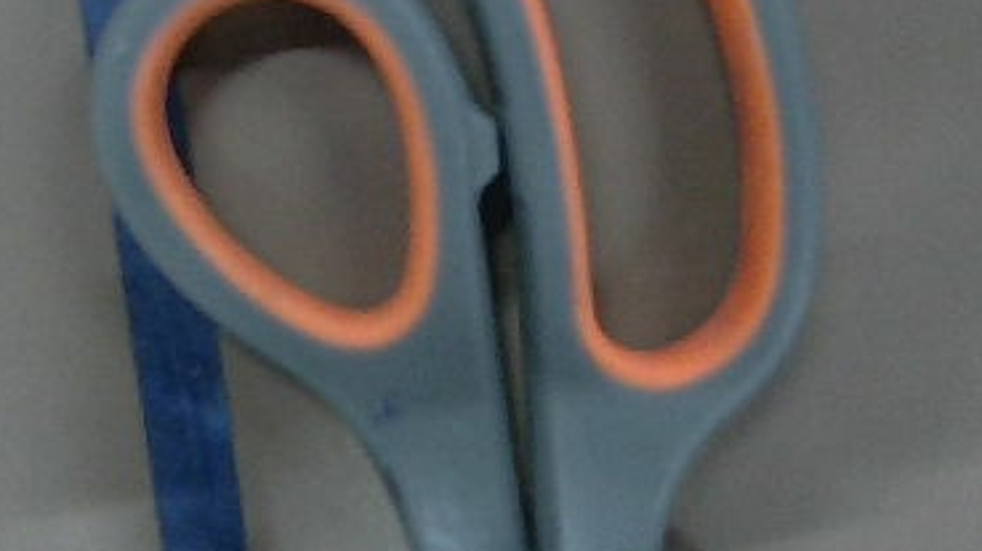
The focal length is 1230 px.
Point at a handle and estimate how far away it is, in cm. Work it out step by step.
Pixel: (624, 413)
Opposite edges: (522, 247), (814, 206)
Apparent span = √((814 − 522)² + (247 − 206)²) = 295 px
Physical span ≈ 3.5 cm
Distance from the camera = focal length × physical span / apparent span = 1230 × 3.5 / 295 = 14.6 cm
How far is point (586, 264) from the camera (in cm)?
14.3
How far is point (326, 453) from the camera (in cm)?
14.7
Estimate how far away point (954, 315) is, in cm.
14.7
